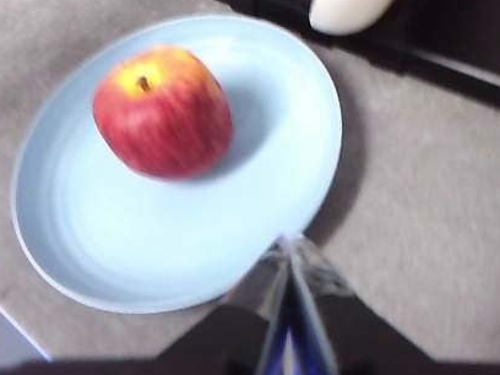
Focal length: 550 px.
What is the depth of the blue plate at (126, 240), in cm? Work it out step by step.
Real size ≈ 19.6 cm
Edges: (38, 268), (313, 53)
Size in the image = √((313 - 38)² + (268 - 53)²) = 349 px
Depth = focal length × real size / size in the image = 550 × 19.6 / 349 = 30.9 cm
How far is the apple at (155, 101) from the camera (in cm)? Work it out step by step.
Real size ≈ 7.3 cm
Edges: (129, 59), (199, 172)
Size in the image = √((199 - 129)² + (172 - 59)²) = 133 px
Depth = focal length × real size / size in the image = 550 × 7.3 / 133 = 30.2 cm
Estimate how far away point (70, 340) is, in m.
0.297
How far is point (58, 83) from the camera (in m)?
0.399
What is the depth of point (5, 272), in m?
0.327
